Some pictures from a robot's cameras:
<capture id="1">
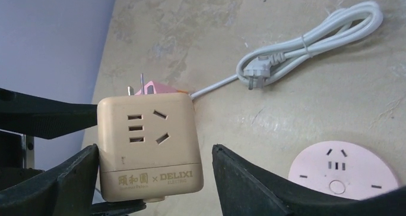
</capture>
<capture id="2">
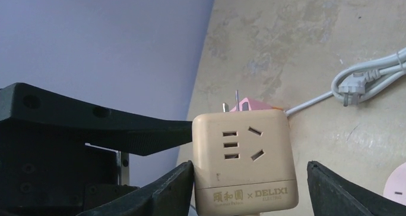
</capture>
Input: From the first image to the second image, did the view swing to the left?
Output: Yes
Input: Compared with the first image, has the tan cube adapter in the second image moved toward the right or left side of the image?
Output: Right
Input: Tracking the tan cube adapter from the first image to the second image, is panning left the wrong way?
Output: Yes
